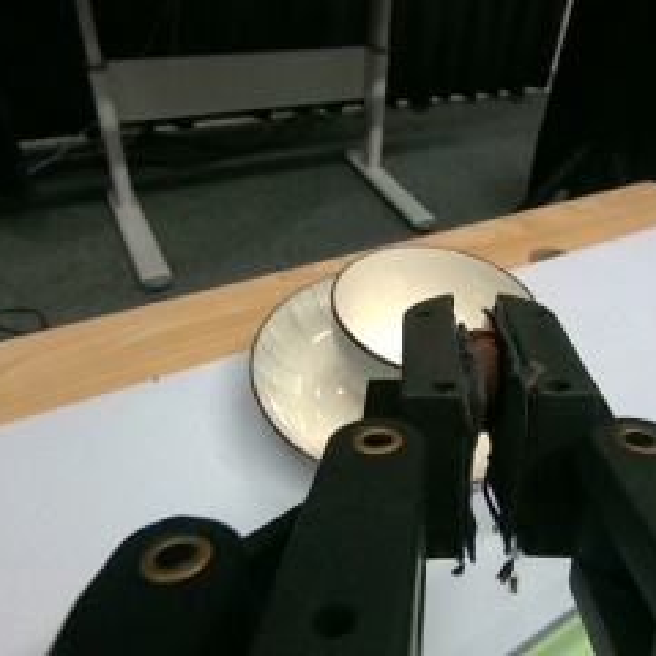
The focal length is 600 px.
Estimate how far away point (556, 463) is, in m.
0.082
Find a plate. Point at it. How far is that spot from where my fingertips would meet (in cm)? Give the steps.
Where the fingertips would meet: pixel (468, 367), depth ≈ 11.4 cm
Plate: pixel (394, 277), depth ≈ 35.5 cm
Ahead = object depth - fingertip depth = 35.5 - 11.4 = 24.1 cm
Right of the fingertips ≈ -2.4 cm
Down from the fingertips ≈ -3.8 cm
Straight-line distance = √(ahead² + right² + down²) = √(24.1² + (-2.4)² + (-3.8)²) = 24.5 cm
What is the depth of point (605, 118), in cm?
149.2
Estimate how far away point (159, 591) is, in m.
0.052
